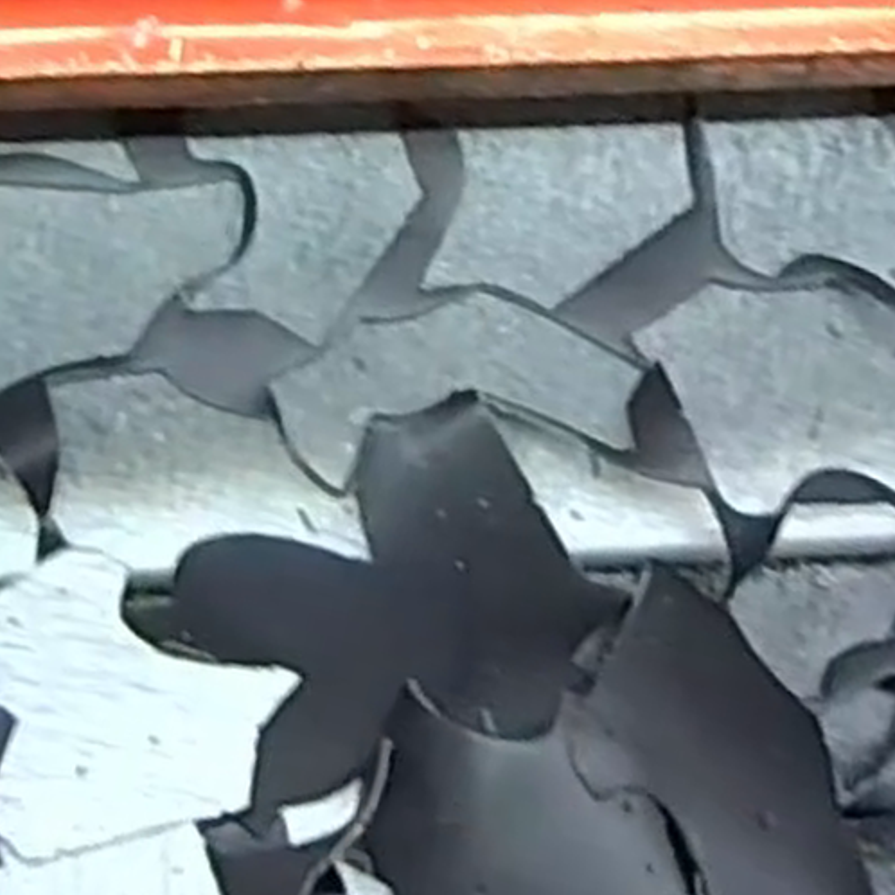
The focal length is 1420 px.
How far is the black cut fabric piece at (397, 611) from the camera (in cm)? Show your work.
Edges: (178, 632), (536, 499)
True span ~ 13.6 cm
Apparent span = sqrt((536 - 178)**2 + (632 - 499)**2) = 382 px
Depth = focal length * true span / apparent span = 1420 * 13.6 / 382 = 50.6 cm
